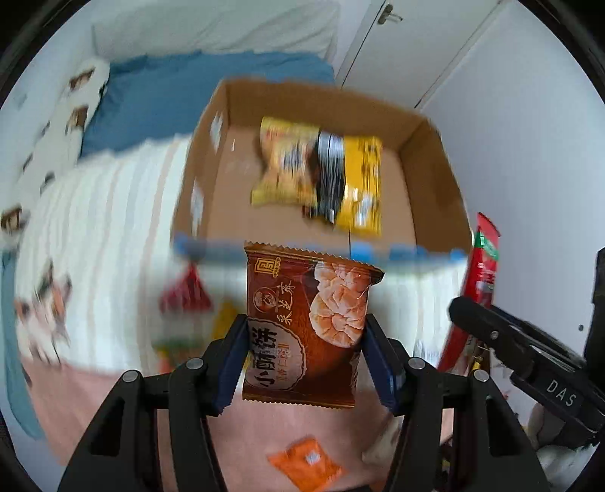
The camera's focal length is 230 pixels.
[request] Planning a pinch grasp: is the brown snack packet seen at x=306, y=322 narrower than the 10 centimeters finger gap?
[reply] Yes
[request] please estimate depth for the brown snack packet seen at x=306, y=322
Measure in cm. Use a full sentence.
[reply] Relative to the camera, the brown snack packet seen at x=306, y=322 sits at a depth of 9.7 centimeters.
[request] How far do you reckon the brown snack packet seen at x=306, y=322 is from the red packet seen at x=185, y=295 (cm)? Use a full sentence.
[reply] The distance separating the brown snack packet seen at x=306, y=322 and the red packet seen at x=185, y=295 is roughly 21.9 centimeters.
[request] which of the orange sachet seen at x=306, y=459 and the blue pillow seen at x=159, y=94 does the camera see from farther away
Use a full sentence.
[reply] For the orange sachet seen at x=306, y=459 versus the blue pillow seen at x=159, y=94, the deeper object is the blue pillow.
